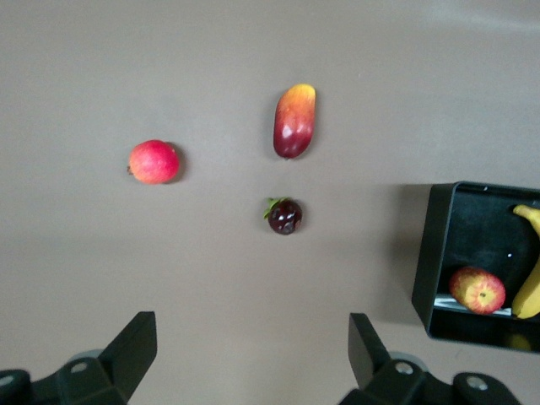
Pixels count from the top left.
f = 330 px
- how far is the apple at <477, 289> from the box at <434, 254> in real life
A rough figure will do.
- 9cm
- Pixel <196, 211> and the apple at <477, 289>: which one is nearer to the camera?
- The apple at <477, 289>
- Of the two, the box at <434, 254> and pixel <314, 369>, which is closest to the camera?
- The box at <434, 254>
